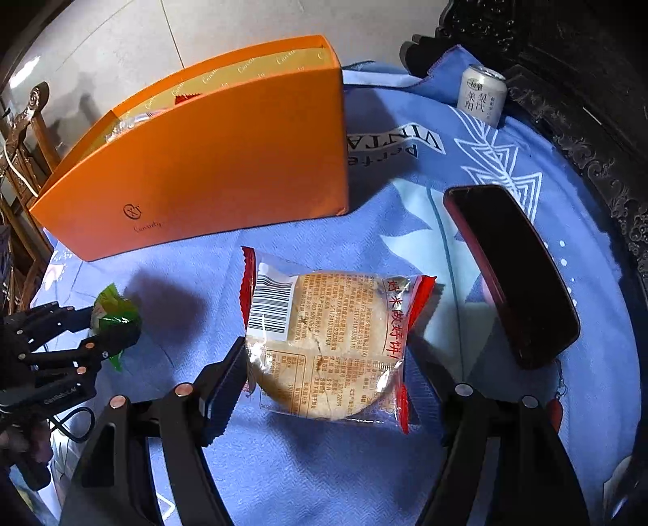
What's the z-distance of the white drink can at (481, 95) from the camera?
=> Looks like 20.8 centimeters.
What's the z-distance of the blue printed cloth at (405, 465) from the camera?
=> Looks like 10.4 centimeters.
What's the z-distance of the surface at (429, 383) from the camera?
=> Looks like 7.8 centimeters.
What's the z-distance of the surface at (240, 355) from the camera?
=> Looks like 10.1 centimeters.
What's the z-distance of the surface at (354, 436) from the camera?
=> Looks like 11.8 centimeters.
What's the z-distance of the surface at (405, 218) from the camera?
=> Looks like 18.2 centimeters.
